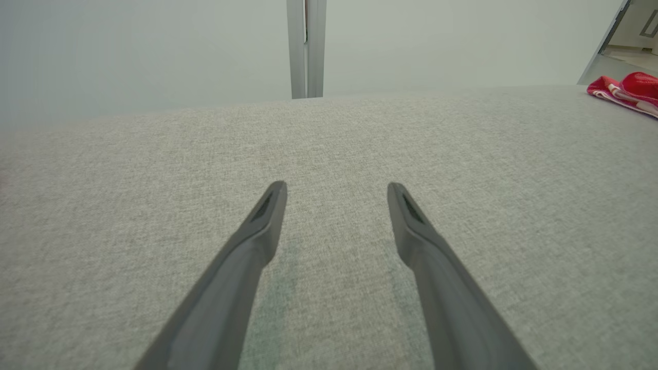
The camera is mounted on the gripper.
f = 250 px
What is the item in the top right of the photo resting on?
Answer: The grey fabric-like surface.
How far does pixel (151,33) lie from the point of view of this shot?
Answer: 43.9 centimetres
Checking: how far is pixel (377,226) from my camera right now?
Answer: 13.2 centimetres
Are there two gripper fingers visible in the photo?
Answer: Yes, two fingers.
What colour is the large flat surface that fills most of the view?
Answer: The surface is a speckled light grey.
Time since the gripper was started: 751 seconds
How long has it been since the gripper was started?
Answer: It has been 751 seconds since the gripper was started.
Depth of the grey upright post at (306,49) from the viewer?
Answer: 54.8 centimetres
Farther one, pixel (178,216) or pixel (590,34)?
Answer: Pixel (590,34)
